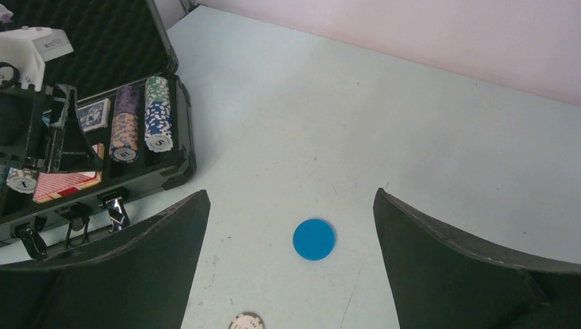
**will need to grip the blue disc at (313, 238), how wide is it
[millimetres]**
About 49 millimetres.

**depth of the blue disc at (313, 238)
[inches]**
About 14.0 inches.

